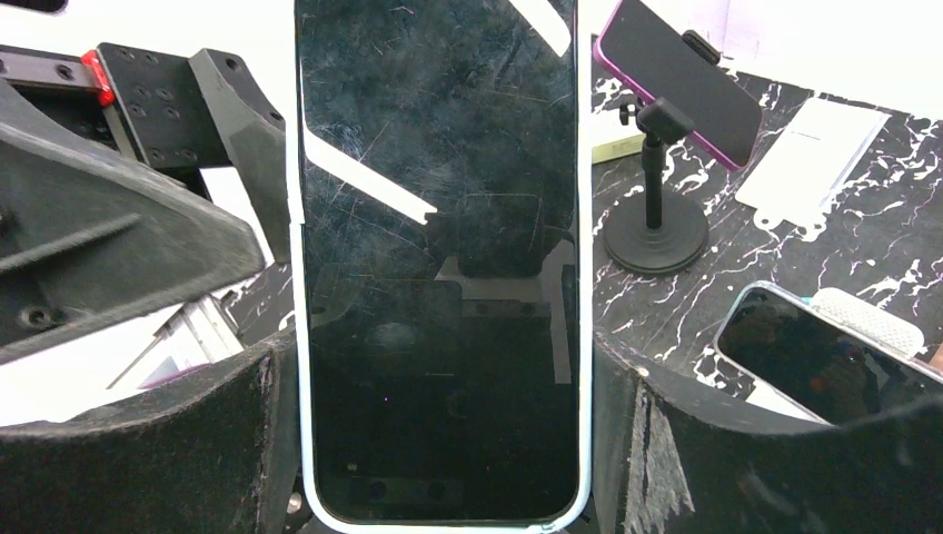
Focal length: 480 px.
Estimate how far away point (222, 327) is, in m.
0.70
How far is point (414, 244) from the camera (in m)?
0.12
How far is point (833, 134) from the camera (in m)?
0.54
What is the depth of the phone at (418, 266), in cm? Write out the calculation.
True size: about 7.2 cm
Edges: (293, 267), (591, 265)
Size in pixels = sqrt((591 - 293)^2 + (267 - 265)^2) = 298 px
Depth = focal length * true size / size in pixels = 480 * 7.2 / 298 = 11.6 cm
